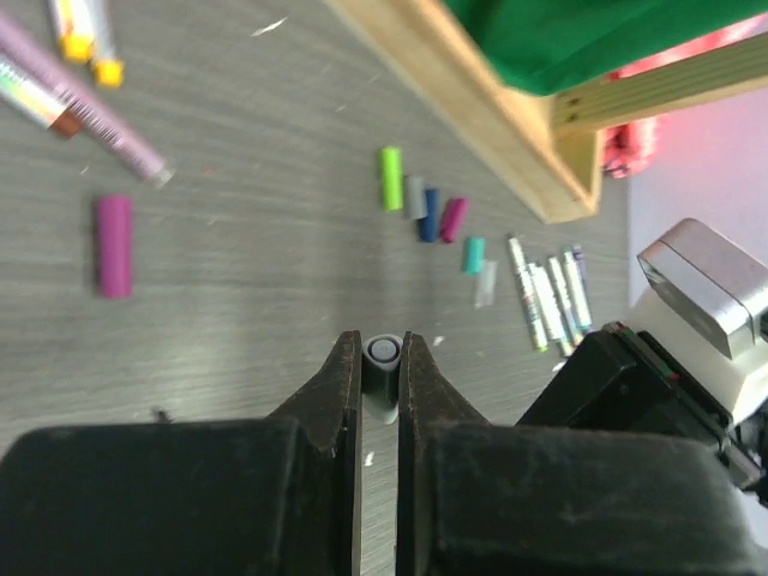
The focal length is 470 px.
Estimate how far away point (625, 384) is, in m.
0.201
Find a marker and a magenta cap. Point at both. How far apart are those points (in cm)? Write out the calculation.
Marker: pixel (25, 95), depth ≈ 17.2 cm
Magenta cap: pixel (115, 219), depth ≈ 19.0 cm
Difference in the image plane ≈ 4.9 cm
Depth difference = 19.0 − 17.2 = 1.8 cm
Straight-line distance = √(difference in the image plane² + depth difference²) = √(4.9² + 1.8²) = 5.2 cm
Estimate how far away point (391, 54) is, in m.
0.323
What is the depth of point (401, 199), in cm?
34.1
